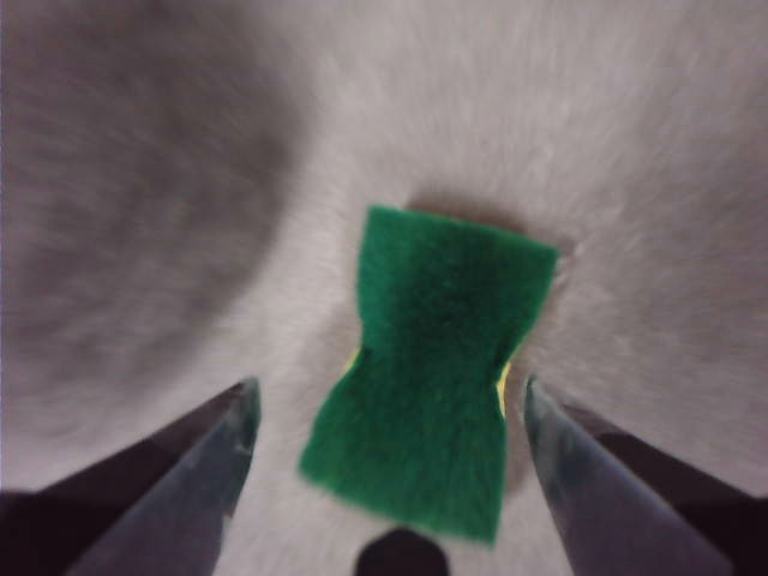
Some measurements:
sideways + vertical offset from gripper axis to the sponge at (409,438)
Right 0.6 cm, down 4.1 cm.

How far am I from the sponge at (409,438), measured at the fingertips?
5.4 cm.

